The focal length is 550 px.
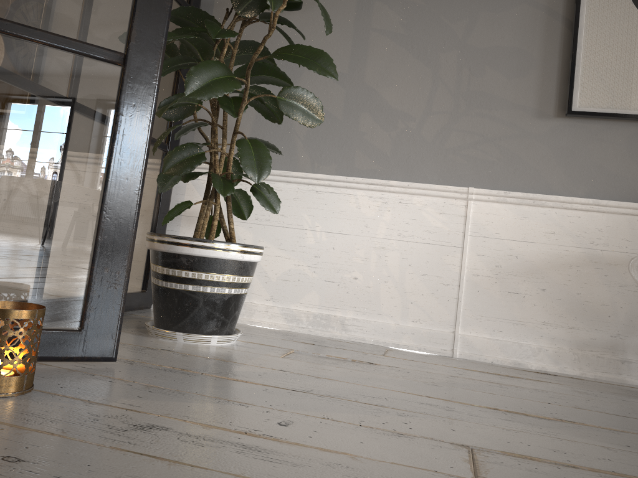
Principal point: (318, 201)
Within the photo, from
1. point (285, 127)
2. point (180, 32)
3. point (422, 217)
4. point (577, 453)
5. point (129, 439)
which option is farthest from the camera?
point (285, 127)

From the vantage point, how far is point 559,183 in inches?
76.2

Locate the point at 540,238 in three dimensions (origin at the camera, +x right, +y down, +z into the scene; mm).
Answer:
(773, 130, 1924)

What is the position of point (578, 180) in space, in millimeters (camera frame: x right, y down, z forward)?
(905, -74, 1923)

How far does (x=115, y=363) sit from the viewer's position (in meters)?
1.21

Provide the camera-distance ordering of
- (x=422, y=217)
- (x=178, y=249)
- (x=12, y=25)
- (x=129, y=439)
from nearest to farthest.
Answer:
(x=129, y=439), (x=12, y=25), (x=178, y=249), (x=422, y=217)

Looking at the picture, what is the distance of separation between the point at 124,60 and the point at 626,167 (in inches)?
64.9

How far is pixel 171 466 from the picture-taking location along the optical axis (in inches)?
27.7

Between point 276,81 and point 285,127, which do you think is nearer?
point 276,81

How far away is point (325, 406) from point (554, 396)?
71 centimetres

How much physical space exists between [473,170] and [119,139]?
1.28 metres

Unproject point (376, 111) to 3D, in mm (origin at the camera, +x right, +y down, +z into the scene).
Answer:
(220, -343, 2106)

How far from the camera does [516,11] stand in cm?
204

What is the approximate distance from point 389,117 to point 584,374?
1.12 metres

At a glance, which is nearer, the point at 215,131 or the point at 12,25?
the point at 12,25

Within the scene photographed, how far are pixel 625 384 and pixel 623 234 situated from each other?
49 cm

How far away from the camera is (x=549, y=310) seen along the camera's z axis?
1.89m

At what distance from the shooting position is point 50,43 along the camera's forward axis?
112cm

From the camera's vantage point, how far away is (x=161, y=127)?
213cm

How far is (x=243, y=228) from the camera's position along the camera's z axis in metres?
2.16

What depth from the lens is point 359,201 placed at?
6.81ft

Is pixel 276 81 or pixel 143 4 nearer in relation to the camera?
pixel 143 4

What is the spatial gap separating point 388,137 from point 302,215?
0.44m
